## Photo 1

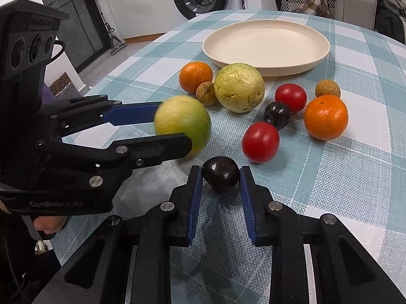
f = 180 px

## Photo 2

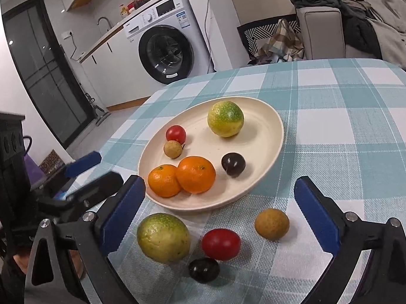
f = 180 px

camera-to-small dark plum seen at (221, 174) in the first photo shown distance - 11.0cm
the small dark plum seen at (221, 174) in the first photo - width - 2.2cm
